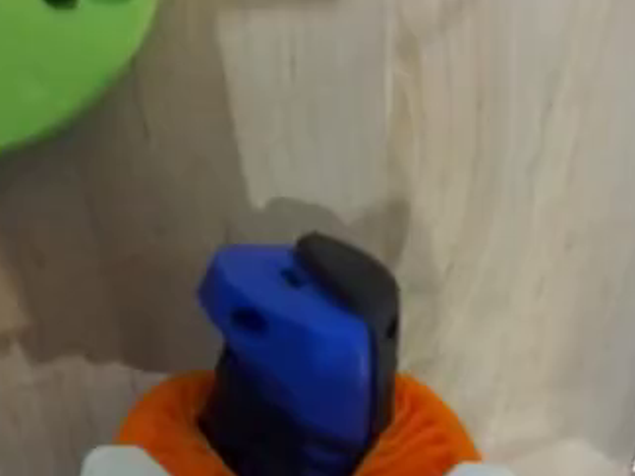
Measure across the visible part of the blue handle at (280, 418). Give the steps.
True size: about 4.6 cm
Endpoints: (199, 418), (390, 418)
Size in the image = 390 - 199 = 191 px
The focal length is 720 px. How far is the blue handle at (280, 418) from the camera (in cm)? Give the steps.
Distance from the camera = focal length * true size / size in the image = 720 * 4.6 / 191 = 17.3 cm
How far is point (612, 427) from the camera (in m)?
0.307
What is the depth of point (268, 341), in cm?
16.1
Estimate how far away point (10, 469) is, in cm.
21.6
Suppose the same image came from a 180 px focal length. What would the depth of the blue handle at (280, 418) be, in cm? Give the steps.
Distance from the camera = focal length * true size / size in the image = 180 * 4.6 / 191 = 4.3 cm
